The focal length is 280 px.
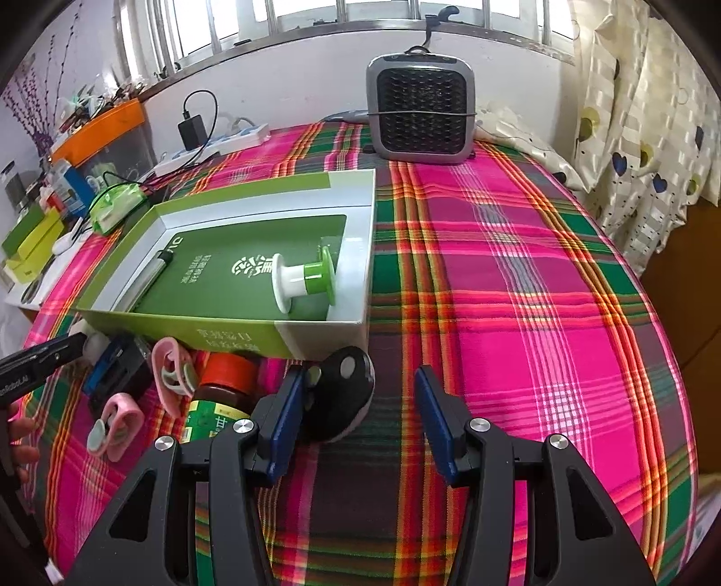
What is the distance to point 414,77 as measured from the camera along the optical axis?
206 mm

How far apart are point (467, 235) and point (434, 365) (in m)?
0.11

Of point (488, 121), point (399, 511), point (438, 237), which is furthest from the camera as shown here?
point (488, 121)

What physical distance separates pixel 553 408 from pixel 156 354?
0.22 m

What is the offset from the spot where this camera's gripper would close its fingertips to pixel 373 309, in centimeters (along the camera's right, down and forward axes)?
(0.7, -3.2, 2.8)

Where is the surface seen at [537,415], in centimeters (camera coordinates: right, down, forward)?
(8.7, 5.5, 10.7)

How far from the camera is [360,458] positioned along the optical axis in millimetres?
107

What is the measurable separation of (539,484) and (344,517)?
7.7 cm

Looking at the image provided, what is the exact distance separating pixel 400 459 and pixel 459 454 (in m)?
0.04

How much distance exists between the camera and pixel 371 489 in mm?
98

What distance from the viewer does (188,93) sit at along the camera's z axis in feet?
1.33

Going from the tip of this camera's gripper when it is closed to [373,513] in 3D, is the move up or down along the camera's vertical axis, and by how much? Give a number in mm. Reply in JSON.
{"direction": "down", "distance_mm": 50}

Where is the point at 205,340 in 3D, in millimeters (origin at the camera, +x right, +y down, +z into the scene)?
(-83, 20, 133)

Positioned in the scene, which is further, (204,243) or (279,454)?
(204,243)

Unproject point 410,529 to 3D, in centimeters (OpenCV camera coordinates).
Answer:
(2.1, 9.2, 8.4)

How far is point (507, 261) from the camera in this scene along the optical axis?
0.17 meters

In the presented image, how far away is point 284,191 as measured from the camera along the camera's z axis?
0.22 meters

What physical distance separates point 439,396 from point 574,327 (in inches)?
4.51

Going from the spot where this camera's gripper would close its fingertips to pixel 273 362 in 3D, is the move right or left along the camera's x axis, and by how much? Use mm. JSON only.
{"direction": "left", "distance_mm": 47}

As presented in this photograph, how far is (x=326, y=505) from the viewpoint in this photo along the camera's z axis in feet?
0.31

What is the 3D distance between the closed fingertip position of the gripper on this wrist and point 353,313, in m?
0.04

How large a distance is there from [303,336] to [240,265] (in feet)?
0.35

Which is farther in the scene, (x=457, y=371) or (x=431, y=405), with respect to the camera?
(x=457, y=371)

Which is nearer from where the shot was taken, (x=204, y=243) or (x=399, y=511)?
(x=399, y=511)

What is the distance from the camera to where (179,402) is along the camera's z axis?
126 mm

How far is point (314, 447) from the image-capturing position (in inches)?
4.39

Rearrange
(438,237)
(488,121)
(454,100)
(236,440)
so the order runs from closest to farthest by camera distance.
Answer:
(236,440)
(438,237)
(454,100)
(488,121)
